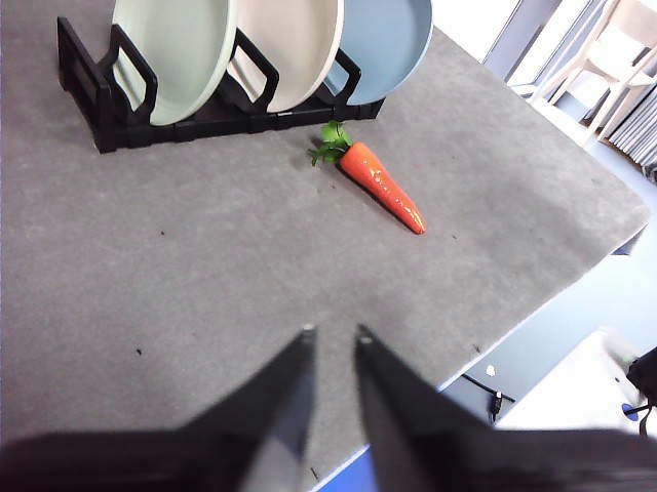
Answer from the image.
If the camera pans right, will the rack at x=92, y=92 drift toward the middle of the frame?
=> No.
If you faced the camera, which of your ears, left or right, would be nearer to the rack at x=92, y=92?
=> Right.
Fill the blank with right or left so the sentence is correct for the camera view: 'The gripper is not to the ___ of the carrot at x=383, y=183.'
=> Right.
